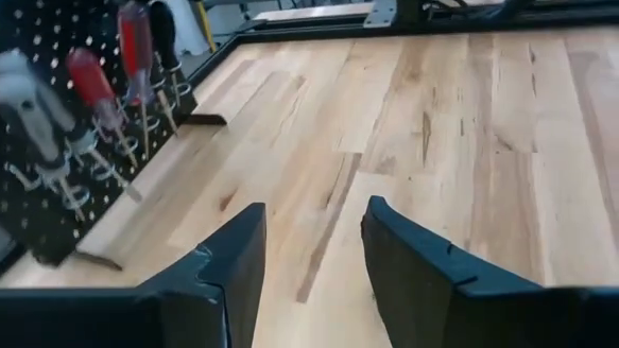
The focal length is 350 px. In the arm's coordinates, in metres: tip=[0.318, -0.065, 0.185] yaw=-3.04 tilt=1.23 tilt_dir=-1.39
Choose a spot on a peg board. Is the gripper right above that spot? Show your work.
Peg board: at (41, 15)
Where the gripper would land: below the picture
Offset right in the picture ≈ -0.247 m
Offset up in the picture ≈ 0.276 m
Picture right, in the arm's axes = (cos(yaw), sin(yaw)) = (cos(-3.04), sin(-3.04)) = (-0.995, -0.101)
Picture up, in the arm's axes = (-sin(yaw), cos(yaw)) = (0.101, -0.995)
Move = offset right × picture right + offset up × picture up = -0.247 × (-0.995, -0.101) + 0.276 × (0.101, -0.995) = (0.274, -0.250) m
New position = tip + move = (0.318, -0.065) + (0.274, -0.250) = (0.592, -0.315) m
Length of the move = √(0.274² + (-0.250)²) = 0.371 m
Lined up (within 0.02 m)? 0.371 ≥ 0.02, so no
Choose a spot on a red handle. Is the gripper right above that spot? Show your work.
Red handle: at (93, 88)
Where the gripper would land: below the picture
Offset right in the picture ≈ -0.189 m
Offset up in the picture ≈ 0.204 m
Picture right, in the arm's axes = (cos(yaw), sin(yaw)) = (cos(-3.04), sin(-3.04)) = (-0.995, -0.101)
Picture up, in the arm's axes = (-sin(yaw), cos(yaw)) = (0.101, -0.995)
Move = offset right × picture right + offset up × picture up = -0.189 × (-0.995, -0.101) + 0.204 × (0.101, -0.995) = (0.209, -0.184) m
New position = tip + move = (0.318, -0.065) + (0.209, -0.184) = (0.527, -0.249) m
Length of the move = √(0.209² + (-0.184)²) = 0.278 m
Lined up (within 0.02 m)? 0.278 ≥ 0.02, so no
